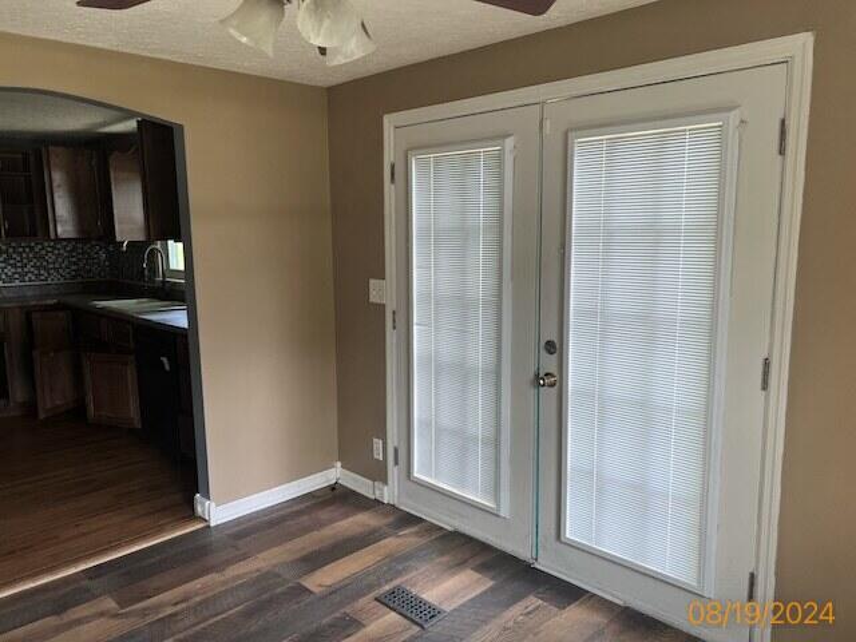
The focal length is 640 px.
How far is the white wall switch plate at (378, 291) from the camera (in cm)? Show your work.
Edges: (377, 278), (377, 304)
Physical span ≈ 13.7 cm
Span in the image = 304 − 278 = 26 px
Depth = focal length × physical span ÷ span in the image = 640 × 13.7 ÷ 26 = 337.2 cm
